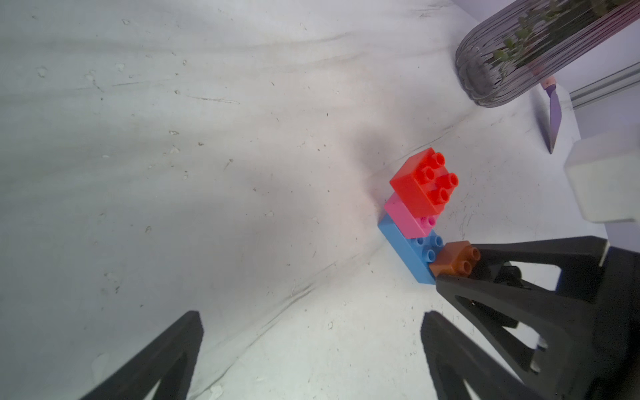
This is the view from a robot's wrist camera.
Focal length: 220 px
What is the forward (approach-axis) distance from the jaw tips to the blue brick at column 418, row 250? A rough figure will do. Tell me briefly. Approx. 8 centimetres.
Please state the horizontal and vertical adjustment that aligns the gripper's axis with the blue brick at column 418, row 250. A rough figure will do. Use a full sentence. It's 8 centimetres to the right and 3 centimetres down in the gripper's frame.
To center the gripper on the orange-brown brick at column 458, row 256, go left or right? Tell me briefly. Going by the photo, right.
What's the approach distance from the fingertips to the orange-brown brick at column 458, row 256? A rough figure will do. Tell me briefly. About 7 centimetres.
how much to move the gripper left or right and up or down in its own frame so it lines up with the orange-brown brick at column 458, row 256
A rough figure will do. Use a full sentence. Move the gripper 11 centimetres to the right and 3 centimetres down.
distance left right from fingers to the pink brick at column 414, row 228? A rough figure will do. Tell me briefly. Something like 7 centimetres to the right.
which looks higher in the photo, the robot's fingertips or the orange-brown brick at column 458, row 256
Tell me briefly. The orange-brown brick at column 458, row 256 is higher in the photo.
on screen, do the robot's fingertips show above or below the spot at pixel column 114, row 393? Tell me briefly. The robot's fingertips appear above the spot at pixel column 114, row 393 in the 2D image.
